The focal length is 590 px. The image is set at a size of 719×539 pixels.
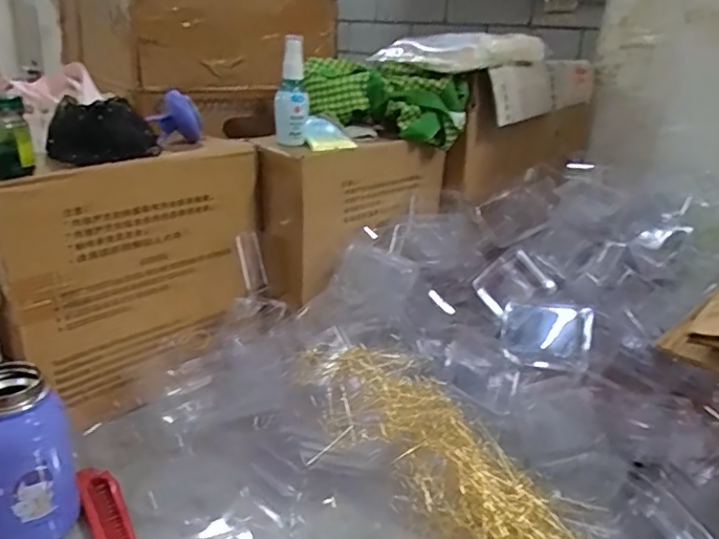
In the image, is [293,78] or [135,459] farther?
[293,78]

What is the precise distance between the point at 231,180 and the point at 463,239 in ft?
0.962

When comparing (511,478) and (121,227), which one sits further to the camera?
(121,227)

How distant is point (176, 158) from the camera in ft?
2.024

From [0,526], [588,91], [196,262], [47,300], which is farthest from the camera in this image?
[588,91]

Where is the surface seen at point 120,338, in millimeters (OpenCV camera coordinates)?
(-251, 72, 614)

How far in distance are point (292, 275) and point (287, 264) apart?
0.015 meters

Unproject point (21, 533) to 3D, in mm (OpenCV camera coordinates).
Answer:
(-265, 207, 459)

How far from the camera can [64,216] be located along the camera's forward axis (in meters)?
0.537

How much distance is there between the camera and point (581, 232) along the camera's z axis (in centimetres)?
74.7

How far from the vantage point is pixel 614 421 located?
633mm

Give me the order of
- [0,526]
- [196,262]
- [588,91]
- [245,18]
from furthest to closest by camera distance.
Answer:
1. [588,91]
2. [245,18]
3. [196,262]
4. [0,526]

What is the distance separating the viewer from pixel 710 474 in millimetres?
542

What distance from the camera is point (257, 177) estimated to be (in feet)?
2.233

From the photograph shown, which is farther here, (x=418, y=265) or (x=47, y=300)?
(x=418, y=265)

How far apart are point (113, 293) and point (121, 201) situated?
0.311 ft

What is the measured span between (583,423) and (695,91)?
1.944 feet

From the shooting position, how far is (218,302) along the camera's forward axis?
2.285 feet

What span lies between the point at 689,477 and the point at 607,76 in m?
0.723

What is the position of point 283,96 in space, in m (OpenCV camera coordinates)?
(-0.089, -0.202, 0.686)

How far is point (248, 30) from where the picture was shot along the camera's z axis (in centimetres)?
87.0

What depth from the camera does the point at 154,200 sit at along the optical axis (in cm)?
59.6

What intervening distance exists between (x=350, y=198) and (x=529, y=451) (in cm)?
35.5
